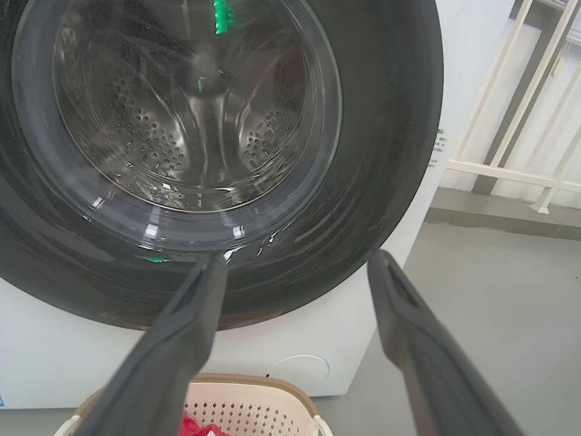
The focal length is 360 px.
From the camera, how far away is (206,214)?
1.415ft

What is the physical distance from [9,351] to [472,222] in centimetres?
152.1

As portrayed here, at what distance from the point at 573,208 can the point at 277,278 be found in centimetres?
188.2

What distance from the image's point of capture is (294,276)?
43.2 centimetres

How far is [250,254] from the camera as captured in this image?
0.439 meters

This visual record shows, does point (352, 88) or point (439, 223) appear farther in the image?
point (439, 223)

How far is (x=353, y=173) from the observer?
402 millimetres

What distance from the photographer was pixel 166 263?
425 millimetres

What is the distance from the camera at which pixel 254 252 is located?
43.9 cm

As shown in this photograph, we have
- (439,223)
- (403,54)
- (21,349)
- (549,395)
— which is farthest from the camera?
(439,223)

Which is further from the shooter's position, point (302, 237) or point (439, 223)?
point (439, 223)

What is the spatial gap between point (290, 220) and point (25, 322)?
34.2cm

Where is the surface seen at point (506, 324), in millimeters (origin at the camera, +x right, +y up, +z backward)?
(622, -306, -966)

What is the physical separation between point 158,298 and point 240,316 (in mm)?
97

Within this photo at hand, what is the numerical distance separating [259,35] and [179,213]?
0.709ft

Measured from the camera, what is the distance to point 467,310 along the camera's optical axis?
963 mm

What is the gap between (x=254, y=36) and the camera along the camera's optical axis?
0.351 meters

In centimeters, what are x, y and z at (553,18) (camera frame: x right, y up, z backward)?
(99.5, 75.7, -125.3)

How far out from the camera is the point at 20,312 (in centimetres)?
41.8

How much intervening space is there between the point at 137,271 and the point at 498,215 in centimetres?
149.4

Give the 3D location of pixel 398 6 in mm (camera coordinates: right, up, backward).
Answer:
(94, 183, -300)

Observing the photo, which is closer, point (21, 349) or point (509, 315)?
point (21, 349)

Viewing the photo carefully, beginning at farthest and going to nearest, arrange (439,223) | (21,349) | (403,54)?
(439,223) > (21,349) > (403,54)
